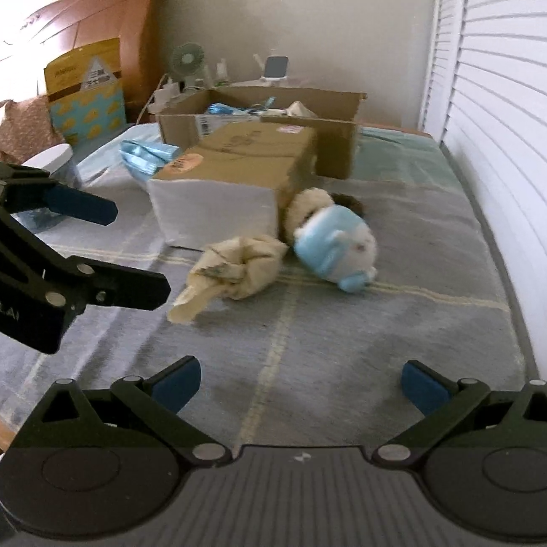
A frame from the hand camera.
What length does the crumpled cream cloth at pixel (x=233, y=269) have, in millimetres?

Roughly 70 millimetres.

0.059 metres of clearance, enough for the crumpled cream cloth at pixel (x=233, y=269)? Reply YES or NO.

YES

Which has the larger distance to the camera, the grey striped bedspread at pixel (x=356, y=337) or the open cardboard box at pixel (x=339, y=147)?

The open cardboard box is further.

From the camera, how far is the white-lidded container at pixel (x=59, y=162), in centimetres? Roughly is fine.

24 centimetres, roughly.

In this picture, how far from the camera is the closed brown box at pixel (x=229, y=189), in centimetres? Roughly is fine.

Approximately 18 centimetres.

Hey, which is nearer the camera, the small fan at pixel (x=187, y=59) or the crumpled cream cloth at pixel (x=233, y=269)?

I'd say the crumpled cream cloth.

